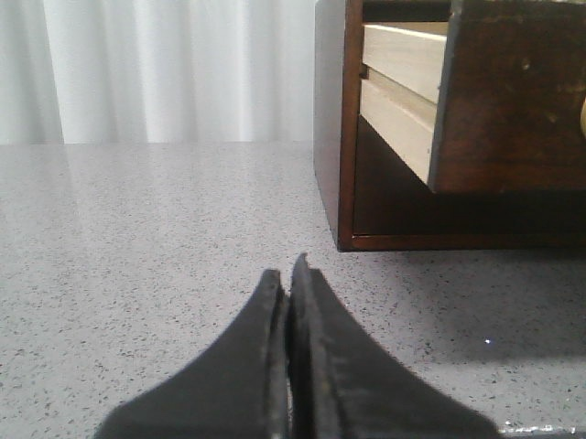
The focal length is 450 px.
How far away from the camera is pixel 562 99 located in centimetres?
17.1

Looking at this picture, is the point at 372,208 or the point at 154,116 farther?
the point at 154,116

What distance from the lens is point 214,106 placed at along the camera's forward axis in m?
0.760

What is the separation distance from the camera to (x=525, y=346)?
259 mm

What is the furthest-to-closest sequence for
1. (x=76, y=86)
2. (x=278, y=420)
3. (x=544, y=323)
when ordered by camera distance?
(x=76, y=86), (x=544, y=323), (x=278, y=420)

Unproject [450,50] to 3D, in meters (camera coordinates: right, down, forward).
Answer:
(0.058, -0.055, 0.167)

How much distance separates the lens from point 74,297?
315 millimetres

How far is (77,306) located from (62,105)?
1.814 feet

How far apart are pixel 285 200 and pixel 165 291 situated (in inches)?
8.10

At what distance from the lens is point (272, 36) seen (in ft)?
2.378

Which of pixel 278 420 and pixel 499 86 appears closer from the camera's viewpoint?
pixel 278 420

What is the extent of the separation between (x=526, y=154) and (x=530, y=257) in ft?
0.712

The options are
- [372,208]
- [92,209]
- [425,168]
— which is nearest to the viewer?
[425,168]

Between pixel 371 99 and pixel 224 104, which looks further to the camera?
pixel 224 104

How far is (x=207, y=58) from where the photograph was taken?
730 millimetres

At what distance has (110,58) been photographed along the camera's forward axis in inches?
28.45

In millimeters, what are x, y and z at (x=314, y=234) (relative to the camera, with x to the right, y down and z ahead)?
(19, 32, 408)

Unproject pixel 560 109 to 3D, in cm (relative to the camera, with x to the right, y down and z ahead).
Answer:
(10.2, -3.4, 17.3)

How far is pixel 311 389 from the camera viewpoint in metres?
0.072

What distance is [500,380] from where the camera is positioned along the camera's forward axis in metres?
0.235

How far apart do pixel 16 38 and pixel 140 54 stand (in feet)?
0.630

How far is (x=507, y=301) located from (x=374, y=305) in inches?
3.54

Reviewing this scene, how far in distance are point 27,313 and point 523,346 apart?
1.015ft
